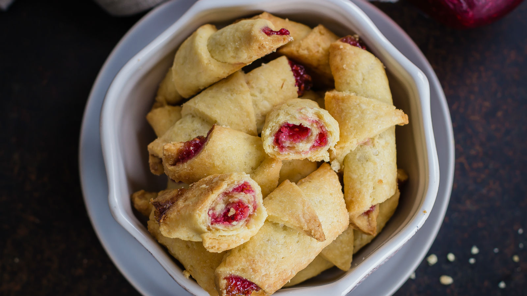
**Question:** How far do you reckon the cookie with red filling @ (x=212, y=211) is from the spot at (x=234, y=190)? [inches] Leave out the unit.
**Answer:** 0.5

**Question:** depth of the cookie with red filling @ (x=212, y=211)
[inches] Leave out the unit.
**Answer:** 9.0

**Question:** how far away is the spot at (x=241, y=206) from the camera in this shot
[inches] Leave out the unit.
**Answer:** 8.9

